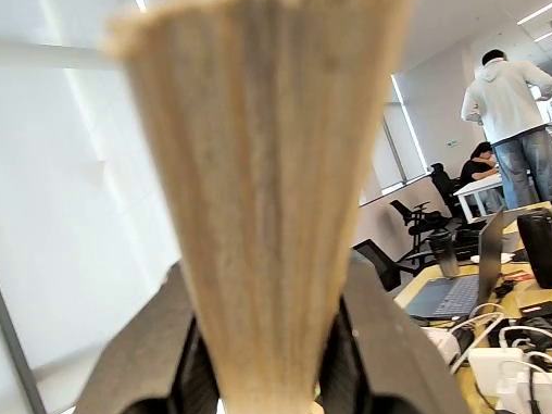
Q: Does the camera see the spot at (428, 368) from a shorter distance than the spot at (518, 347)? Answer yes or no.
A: yes
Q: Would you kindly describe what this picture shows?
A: A pale wooden piece fills the foreground between the gripper's dark fingers, with a cluttered desk holding a laptop and cables, office chairs and two people in the background.
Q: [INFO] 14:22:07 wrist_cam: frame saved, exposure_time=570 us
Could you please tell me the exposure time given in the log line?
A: The exposure time in the log line is 570 us.
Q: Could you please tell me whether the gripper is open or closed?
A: Closed around a wooden piece
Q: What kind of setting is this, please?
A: An office or workspace
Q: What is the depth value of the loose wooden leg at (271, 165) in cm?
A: 5.2 cm
